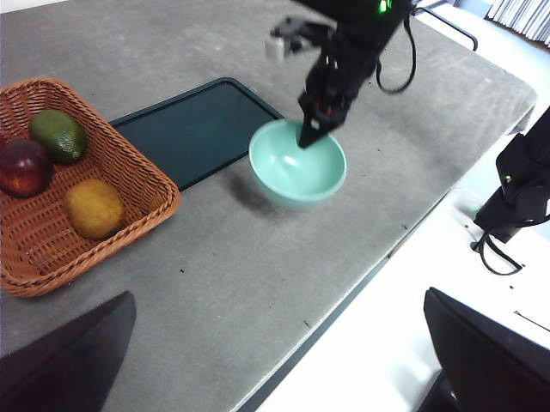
Would turning the camera left swing it away from or toward the brown wicker basket near <164, 202>?
(A) away from (B) toward
(B) toward
Sweeping your eyes across from the right edge, would the brown wicker basket near <164, 202> be seen before or after the midpoint?
(A) before (B) after
(B) after
